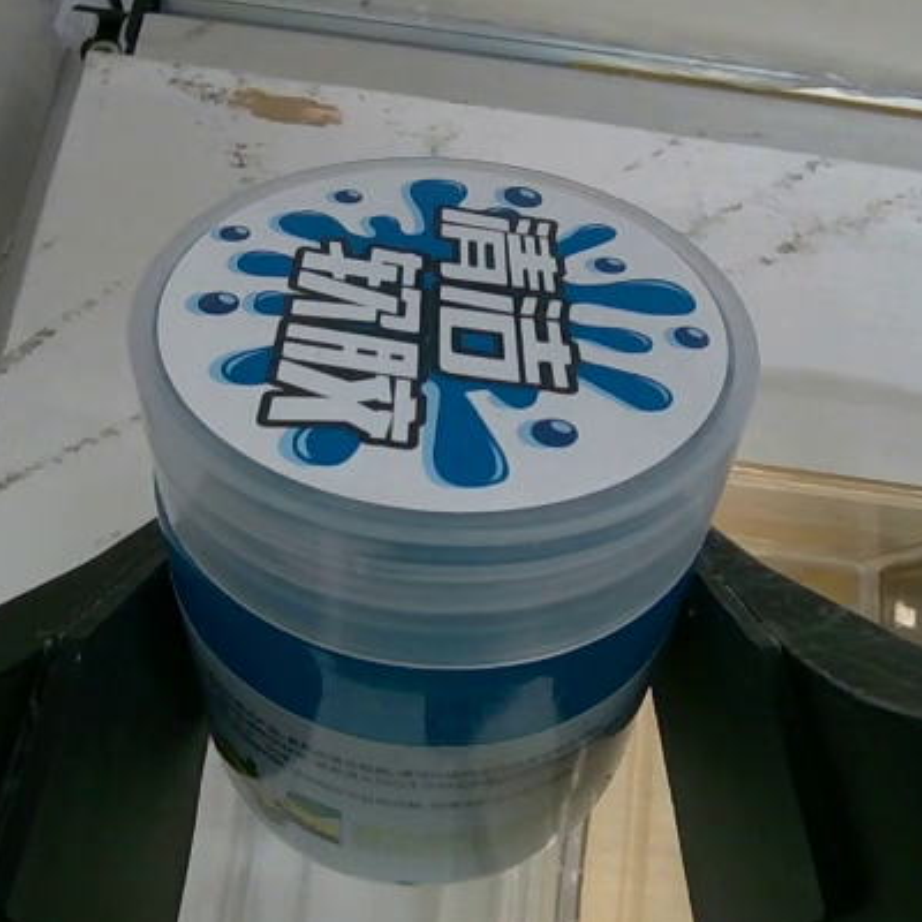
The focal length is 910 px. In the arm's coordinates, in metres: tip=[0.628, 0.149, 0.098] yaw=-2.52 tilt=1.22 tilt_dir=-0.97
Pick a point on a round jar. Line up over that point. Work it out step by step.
Round jar: at (450, 390)
Going straight down, the gripper lands at: (438, 512)
Error right in the image ≈ 0.000 m
Error up in the image ≈ -0.002 m
Image right, in the arm's axes = (cos(yaw), sin(yaw)) = (cos(-2.52), sin(-2.52)) = (-0.813, -0.582)
Image up, in the arm's axes = (-sin(yaw), cos(yaw)) = (0.582, -0.813)
Move = error right × image right + error up × image up = 0.000 × (-0.813, -0.582) + (-0.002) × (0.582, -0.813) = (-0.001, 0.002) m
Goal = tip + move = (0.628, 0.149) + (-0.001, 0.002) = (0.627, 0.151) m
Length of the move = √((-0.001)² + 0.002²) = 0.002 m
Lined up before moving (within 0.02 m)? 0.002 < 0.02, so yes
